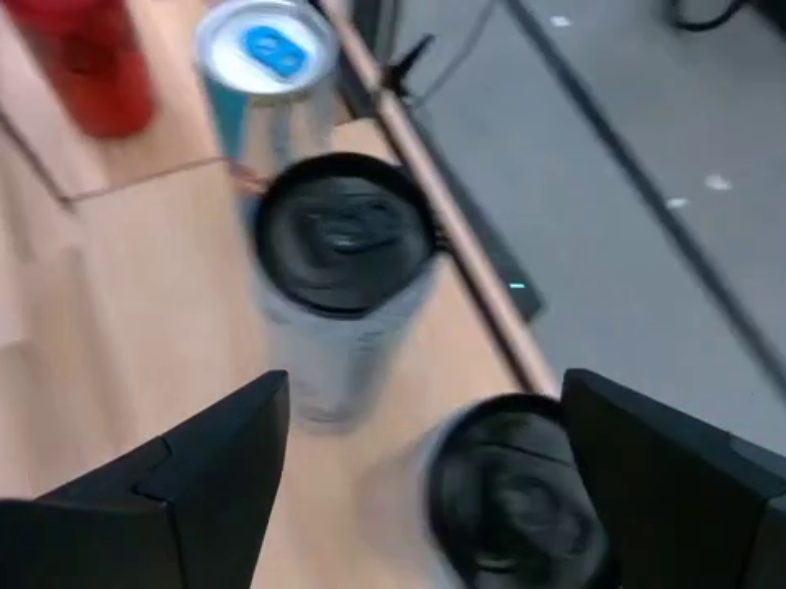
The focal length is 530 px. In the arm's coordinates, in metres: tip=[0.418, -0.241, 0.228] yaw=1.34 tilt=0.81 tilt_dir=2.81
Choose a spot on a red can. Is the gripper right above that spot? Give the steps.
Red can: at (79, 31)
Going straight down, the gripper lands at: (368, 487)
Gap right in the image ≈ -0.170 m
Gap up in the image ≈ 0.230 m
Image right, in the arm's axes = (cos(yaw), sin(yaw)) = (cos(1.34), sin(1.34)) = (0.229, 0.973)
Image up, in the arm's axes = (-sin(yaw), cos(yaw)) = (-0.973, 0.229)
Move = gap right × image right + gap up × image up = -0.170 × (0.229, 0.973) + 0.230 × (-0.973, 0.229) = (-0.263, -0.113) m
New position = tip + move = (0.418, -0.241) + (-0.263, -0.113) = (0.155, -0.354) m
Length of the move = √((-0.263)² + (-0.113)²) = 0.286 m
Lined up (within 0.02 m)? 0.286 ≥ 0.02, so no
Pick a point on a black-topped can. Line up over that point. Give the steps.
Black-topped can: at (344, 236)
Going straight down, the gripper lands at: (368, 487)
Gap right in the image ≈ -0.019 m
Gap up in the image ≈ 0.052 m
Image right, in the arm's axes = (cos(yaw), sin(yaw)) = (cos(1.34), sin(1.34)) = (0.229, 0.973)
Image up, in the arm's axes = (-sin(yaw), cos(yaw)) = (-0.973, 0.229)
Move = gap right × image right + gap up × image up = -0.019 × (0.229, 0.973) + 0.052 × (-0.973, 0.229) = (-0.055, -0.007) m
New position = tip + move = (0.418, -0.241) + (-0.055, -0.007) = (0.363, -0.248) m
Length of the move = √((-0.055)² + (-0.007)²) = 0.055 m
Lined up before moving (within 0.02 m)? 0.055 ≥ 0.02, so no
